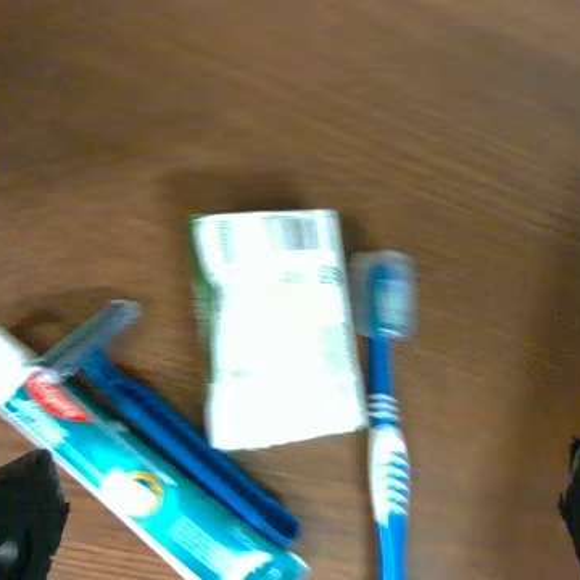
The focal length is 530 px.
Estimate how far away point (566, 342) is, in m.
0.258
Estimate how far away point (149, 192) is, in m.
0.221
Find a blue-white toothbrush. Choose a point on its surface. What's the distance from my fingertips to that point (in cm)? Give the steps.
Where the fingertips would meet: at (313, 476), depth ~ 9.5 cm
Blue-white toothbrush: at (384, 273), depth ~ 21.9 cm
Ahead = object depth - fingertip depth = 21.9 - 9.5 = 12.4 cm
Right of the fingertips ~ 2.8 cm
Down from the fingertips ~ -4.1 cm
Total distance = sqrt(ahead**2 + right**2 + down**2) = sqrt(12.4**2 + 2.8**2 + (-4.1)**2) = 13.4 cm
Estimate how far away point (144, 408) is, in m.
0.198
